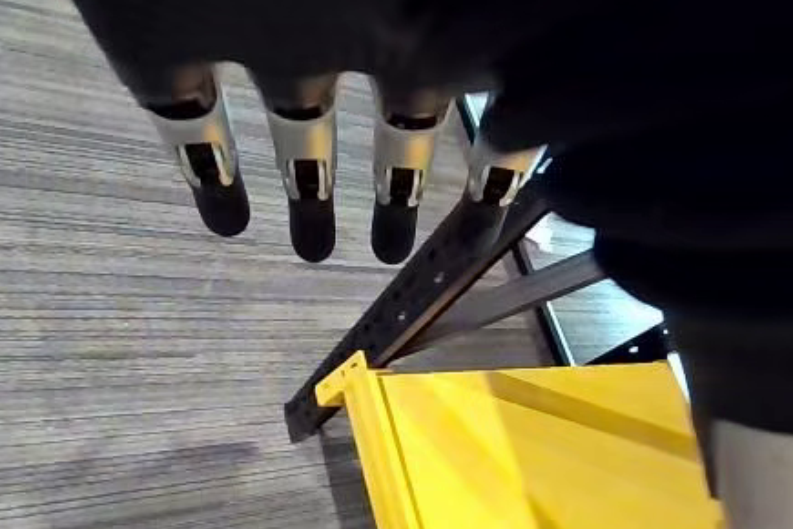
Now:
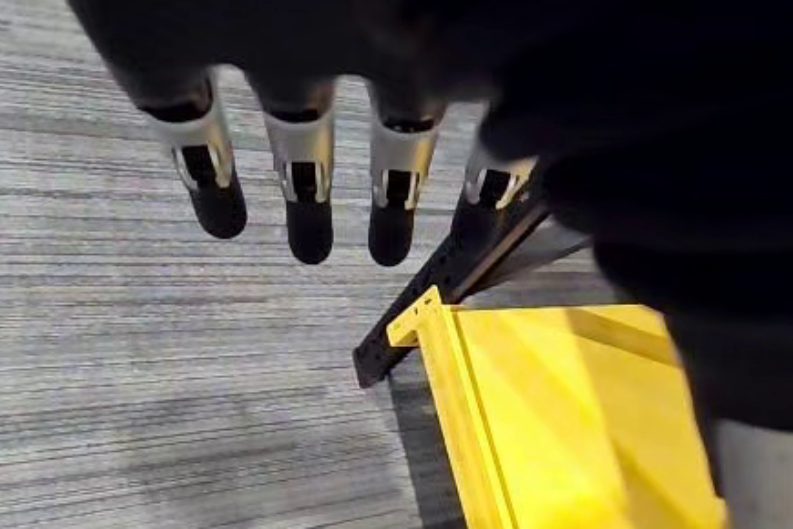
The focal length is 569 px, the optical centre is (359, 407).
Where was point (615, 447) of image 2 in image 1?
[533, 505]
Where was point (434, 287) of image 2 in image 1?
[360, 352]
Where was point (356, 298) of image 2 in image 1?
[288, 353]
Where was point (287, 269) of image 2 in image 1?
[217, 323]
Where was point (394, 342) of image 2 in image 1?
[322, 401]
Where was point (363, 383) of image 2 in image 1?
[294, 438]
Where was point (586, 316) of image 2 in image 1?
[505, 379]
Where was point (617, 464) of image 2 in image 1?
[534, 521]
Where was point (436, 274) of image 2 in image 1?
[363, 339]
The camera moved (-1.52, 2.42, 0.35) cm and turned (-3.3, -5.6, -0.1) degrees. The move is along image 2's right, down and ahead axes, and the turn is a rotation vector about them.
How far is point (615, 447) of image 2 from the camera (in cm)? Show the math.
In image 1: (533, 505)
Lens distortion: small
Corrected for the turn = (533, 505) rotated by (3.3, 5.6, 0.1) degrees = (594, 475)
Parallax in y = 475 - 447 = 28 px
Pixels from centre = 475 - 407 = 68 px
Depth = (focal length · move down - pixels from centre · move ahead) / parallax = (569 · 2.42 - 68 · 0.35) / 28 = (1376.98 - 23.8) / 28 = 1353.18 / 28 = 48.3 cm
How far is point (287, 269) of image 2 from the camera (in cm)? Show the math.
In image 1: (217, 323)
Lens distortion: small
Corrected for the turn = (217, 323) rotated by (3.3, 5.6, 0.1) degrees = (274, 291)
Parallax in y = 291 - 269 = 22 px
Pixels from centre = 291 - 407 = -116 px
Depth = (focal length · move down - pixels from centre · move ahead) / parallax = (569 · 2.42 - (-116) · 0.35) / 22 = (1376.98 - (-40.6)) / 22 = 1417.58 / 22 = 64.4 cm
